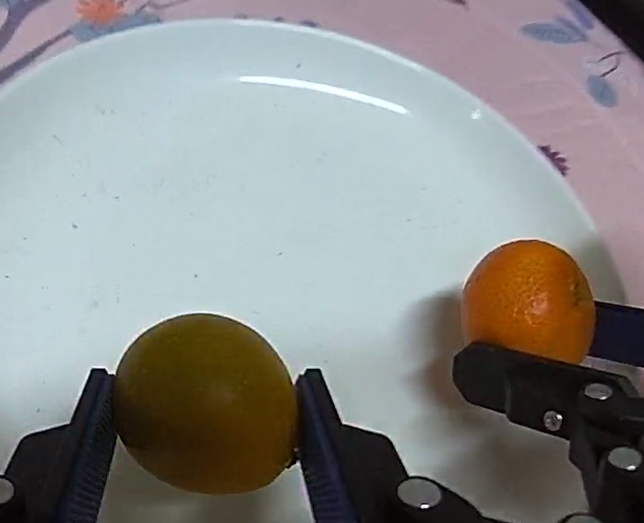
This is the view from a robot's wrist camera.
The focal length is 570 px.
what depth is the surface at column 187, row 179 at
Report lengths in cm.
21 cm
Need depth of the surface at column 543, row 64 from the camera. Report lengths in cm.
36 cm
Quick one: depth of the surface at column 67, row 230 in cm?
18 cm
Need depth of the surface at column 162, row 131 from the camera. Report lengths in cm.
22 cm
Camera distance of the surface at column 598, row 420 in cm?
11 cm
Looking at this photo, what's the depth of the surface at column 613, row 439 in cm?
11 cm
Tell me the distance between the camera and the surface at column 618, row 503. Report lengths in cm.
9 cm
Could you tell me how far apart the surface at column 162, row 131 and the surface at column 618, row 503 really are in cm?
20 cm
